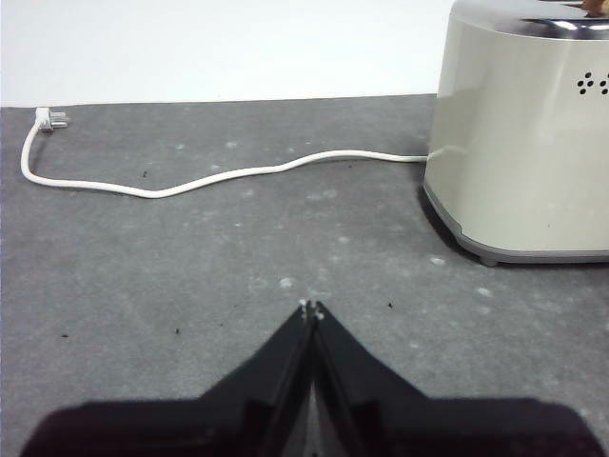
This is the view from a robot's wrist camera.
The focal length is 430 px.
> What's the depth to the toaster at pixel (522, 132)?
11.0 inches.
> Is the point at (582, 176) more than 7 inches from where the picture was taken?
Yes.
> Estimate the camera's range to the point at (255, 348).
10.7 inches.
